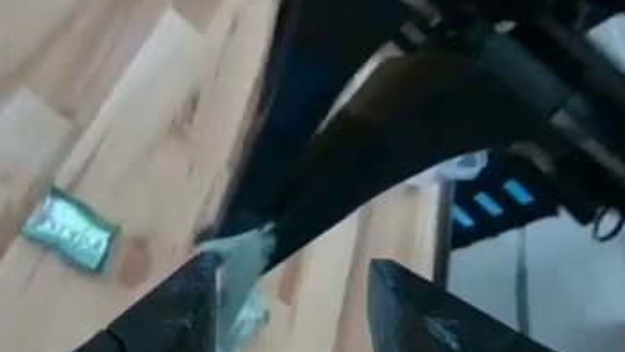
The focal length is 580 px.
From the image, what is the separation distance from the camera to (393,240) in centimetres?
50.6

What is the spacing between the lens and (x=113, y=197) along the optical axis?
1.090 feet

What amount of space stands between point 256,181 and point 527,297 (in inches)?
96.71

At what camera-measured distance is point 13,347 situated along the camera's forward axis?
260 millimetres

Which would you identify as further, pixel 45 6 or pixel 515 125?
pixel 45 6

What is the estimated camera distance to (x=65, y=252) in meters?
0.295

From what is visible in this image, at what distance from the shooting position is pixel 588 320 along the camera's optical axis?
2655mm

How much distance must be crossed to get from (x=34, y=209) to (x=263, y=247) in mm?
214

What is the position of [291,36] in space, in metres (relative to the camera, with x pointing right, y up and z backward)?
(-0.004, 0.028, -0.119)

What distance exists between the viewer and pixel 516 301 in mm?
2309

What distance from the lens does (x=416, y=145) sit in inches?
5.03

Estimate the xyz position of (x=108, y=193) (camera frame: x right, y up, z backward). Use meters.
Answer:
(-0.120, -0.010, -0.330)

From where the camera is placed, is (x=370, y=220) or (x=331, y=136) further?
(x=370, y=220)

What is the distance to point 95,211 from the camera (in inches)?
12.58

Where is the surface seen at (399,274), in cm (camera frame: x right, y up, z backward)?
(1.5, -1.7, -10.2)

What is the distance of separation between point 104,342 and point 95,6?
14.25 inches

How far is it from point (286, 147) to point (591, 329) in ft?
9.444

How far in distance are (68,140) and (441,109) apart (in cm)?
26.5

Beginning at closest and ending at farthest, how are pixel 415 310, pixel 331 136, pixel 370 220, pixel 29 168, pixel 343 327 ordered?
pixel 415 310 → pixel 331 136 → pixel 29 168 → pixel 343 327 → pixel 370 220

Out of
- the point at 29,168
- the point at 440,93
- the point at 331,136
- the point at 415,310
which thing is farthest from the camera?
the point at 29,168

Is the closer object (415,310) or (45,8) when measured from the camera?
(415,310)

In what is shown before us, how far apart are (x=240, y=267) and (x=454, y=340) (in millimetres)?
61

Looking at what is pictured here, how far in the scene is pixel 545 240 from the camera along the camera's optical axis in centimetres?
270.1
